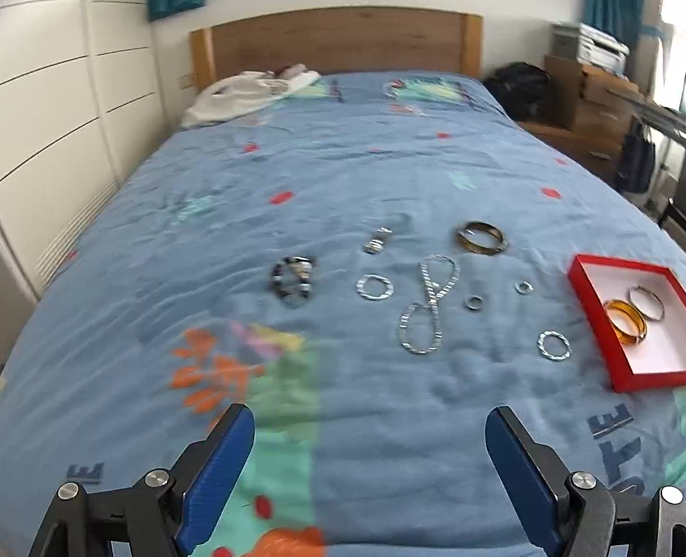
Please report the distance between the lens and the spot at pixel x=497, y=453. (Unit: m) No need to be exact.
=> Maybe 0.09 meters.
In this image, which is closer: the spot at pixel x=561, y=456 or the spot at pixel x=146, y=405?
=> The spot at pixel x=561, y=456 is in front.
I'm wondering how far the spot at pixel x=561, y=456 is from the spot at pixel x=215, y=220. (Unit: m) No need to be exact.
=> roughly 0.60 meters
